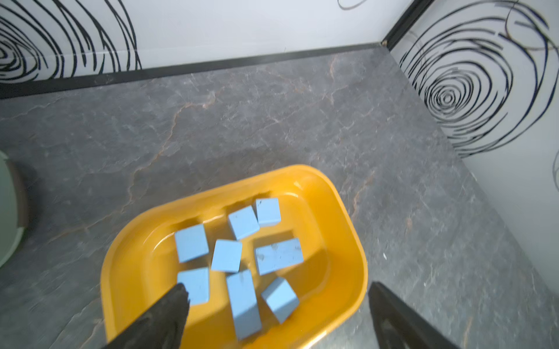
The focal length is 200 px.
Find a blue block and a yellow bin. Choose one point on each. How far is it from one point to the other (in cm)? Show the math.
Blue block: at (247, 322), depth ≈ 21.5 cm
Yellow bin: at (142, 265), depth ≈ 21.0 cm
Difference across the image ≈ 12.8 cm
Depth difference = 21.5 − 21.0 = 0.5 cm
Distance = √(difference across the image² + depth difference²) = √(12.8² + 0.5²) = 12.8 cm
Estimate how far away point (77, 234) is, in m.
0.21
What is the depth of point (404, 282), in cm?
31.0
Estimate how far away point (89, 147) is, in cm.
24.1
